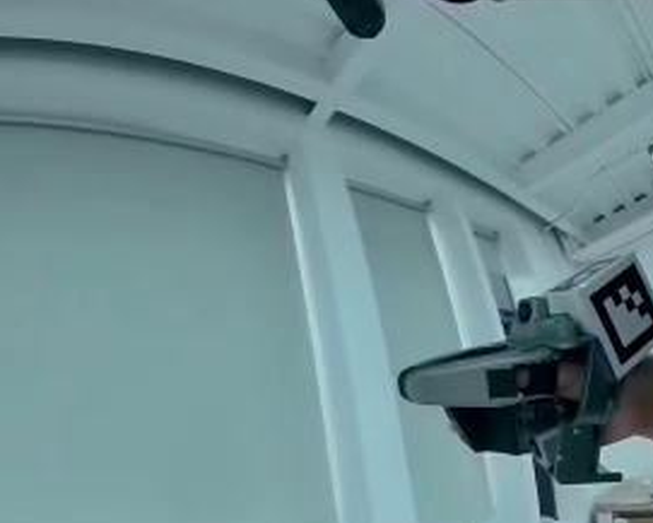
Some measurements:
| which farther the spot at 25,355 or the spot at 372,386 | spot at 372,386 |
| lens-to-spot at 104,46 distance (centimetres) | 123 |
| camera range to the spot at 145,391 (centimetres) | 94 |
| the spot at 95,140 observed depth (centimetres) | 123 |
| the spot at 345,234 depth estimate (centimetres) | 149 |
